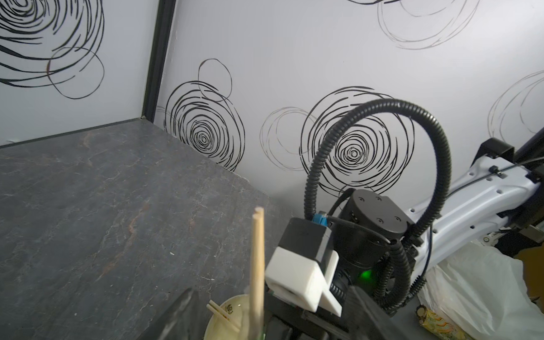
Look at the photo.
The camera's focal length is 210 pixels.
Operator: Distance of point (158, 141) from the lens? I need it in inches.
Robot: 25.3 in
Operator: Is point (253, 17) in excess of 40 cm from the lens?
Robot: yes
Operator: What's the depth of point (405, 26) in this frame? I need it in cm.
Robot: 49.8 cm
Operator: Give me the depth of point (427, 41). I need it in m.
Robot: 0.498 m
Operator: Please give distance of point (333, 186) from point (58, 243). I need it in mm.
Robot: 641 mm
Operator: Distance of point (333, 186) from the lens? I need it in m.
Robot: 0.677 m
